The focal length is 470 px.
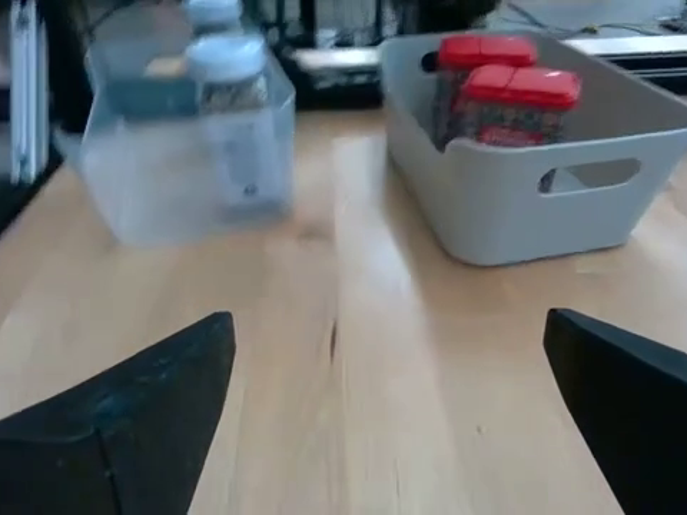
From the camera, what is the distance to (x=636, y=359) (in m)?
0.08

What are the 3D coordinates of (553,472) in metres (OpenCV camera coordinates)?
(0.085, 0.087, 0.187)

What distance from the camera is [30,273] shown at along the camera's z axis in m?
0.29

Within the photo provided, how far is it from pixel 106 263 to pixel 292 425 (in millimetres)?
170

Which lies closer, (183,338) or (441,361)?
(183,338)

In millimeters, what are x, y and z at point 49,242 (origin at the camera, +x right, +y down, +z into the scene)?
(-199, -10, 313)

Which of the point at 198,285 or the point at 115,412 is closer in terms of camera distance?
the point at 115,412

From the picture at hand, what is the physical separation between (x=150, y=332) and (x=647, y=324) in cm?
26.5

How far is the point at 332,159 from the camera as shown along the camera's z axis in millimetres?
394

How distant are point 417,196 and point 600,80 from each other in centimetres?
14.3

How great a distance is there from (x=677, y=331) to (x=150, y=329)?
0.28 meters

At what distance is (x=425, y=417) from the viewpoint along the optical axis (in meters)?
0.21

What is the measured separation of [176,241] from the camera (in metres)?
0.31

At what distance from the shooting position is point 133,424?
63 millimetres

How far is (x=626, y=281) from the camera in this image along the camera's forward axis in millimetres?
273

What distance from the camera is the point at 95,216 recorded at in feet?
1.10

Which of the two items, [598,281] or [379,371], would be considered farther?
[598,281]

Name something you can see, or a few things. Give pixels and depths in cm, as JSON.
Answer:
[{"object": "grey tray", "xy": [536, 159], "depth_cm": 23.4}]
